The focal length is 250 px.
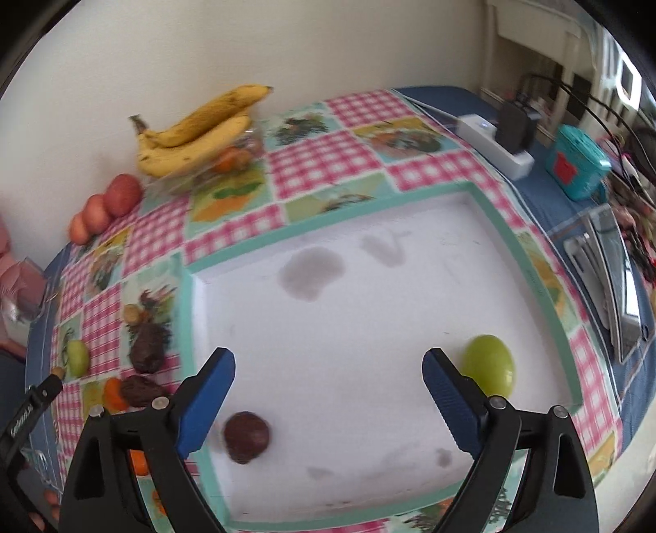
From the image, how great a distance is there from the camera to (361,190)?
0.25 meters

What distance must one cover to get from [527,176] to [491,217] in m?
0.15

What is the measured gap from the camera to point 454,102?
1.105ft

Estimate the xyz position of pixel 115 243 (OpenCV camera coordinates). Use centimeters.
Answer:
(-35.0, -6.3, 30.5)

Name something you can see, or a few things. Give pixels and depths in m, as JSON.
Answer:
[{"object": "tray", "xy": [534, 279], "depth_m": 0.156}, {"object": "smooth green fruit", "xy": [490, 365], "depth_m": 0.127}]

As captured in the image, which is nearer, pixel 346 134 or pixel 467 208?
pixel 467 208

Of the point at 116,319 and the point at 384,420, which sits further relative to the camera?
the point at 116,319

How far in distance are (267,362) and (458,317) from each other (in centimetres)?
15.5

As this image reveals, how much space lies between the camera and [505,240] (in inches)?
7.15

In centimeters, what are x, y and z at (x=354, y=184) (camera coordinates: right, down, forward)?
(2.9, -10.3, 25.1)

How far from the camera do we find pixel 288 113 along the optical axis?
0.37m

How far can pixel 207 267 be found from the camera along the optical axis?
0.720 feet

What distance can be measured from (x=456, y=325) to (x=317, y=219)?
144mm

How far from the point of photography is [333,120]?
338 mm

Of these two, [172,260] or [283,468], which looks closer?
[283,468]

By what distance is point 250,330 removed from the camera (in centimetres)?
20.3

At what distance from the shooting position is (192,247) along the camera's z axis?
10.10 inches

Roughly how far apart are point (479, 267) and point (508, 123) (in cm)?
19.2
